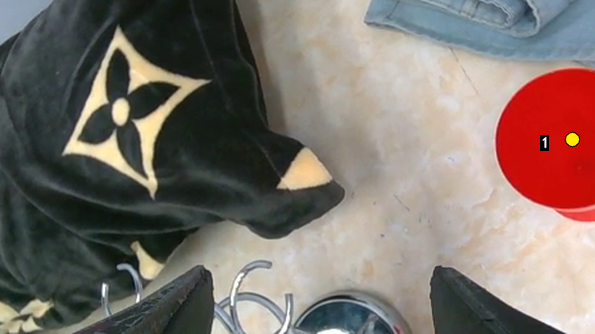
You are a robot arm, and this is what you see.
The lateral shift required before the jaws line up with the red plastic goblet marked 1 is 14 cm right.
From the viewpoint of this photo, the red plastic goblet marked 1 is 30 cm away.
